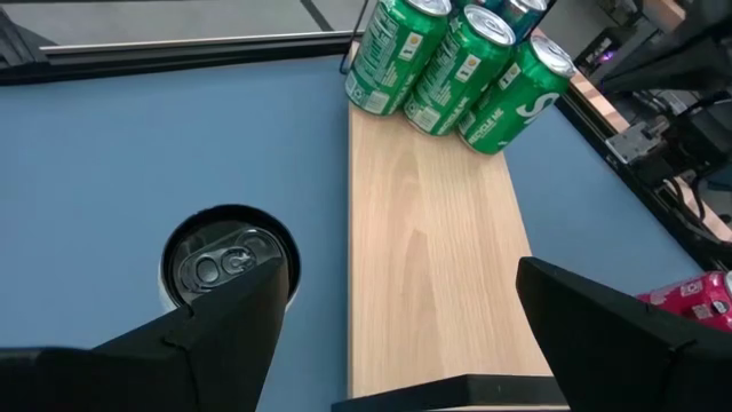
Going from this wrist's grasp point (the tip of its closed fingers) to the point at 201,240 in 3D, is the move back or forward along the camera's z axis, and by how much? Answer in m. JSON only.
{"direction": "forward", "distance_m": 0.041}

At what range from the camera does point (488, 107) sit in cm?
37.9

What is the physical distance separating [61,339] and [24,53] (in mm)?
234

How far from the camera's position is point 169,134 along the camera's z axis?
1.084 ft

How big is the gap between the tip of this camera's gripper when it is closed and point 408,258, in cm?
20.8

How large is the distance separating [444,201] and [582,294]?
0.29 m

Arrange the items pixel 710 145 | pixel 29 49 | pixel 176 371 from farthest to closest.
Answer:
pixel 710 145
pixel 29 49
pixel 176 371

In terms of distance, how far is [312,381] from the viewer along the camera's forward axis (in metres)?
0.28

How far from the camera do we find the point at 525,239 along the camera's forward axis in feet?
1.27

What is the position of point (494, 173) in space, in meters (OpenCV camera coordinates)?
(0.143, -0.042, 0.423)

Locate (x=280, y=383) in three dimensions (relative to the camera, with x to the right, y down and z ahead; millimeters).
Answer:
(-63, 125, 264)

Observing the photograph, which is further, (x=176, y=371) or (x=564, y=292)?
(x=564, y=292)

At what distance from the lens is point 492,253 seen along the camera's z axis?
35.8cm

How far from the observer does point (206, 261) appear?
14.7 centimetres

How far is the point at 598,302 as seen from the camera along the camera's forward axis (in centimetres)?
7.4

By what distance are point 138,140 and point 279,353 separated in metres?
0.21

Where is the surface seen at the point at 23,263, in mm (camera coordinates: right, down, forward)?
(-224, 35, 237)

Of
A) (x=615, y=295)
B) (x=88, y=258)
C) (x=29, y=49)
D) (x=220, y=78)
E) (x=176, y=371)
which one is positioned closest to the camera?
(x=176, y=371)

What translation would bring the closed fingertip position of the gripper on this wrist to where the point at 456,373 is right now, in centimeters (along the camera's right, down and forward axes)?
(5.6, 10.4, 16.8)

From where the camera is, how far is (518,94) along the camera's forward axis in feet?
1.16

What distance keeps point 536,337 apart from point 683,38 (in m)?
0.33

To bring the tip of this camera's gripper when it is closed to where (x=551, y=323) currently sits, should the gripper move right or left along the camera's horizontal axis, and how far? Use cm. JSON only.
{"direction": "right", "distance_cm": 3.4}

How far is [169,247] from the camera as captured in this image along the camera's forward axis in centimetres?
14.3

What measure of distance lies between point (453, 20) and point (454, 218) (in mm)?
180

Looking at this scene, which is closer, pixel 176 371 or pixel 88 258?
pixel 176 371

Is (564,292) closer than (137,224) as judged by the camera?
Yes

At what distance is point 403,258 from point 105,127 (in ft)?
0.90
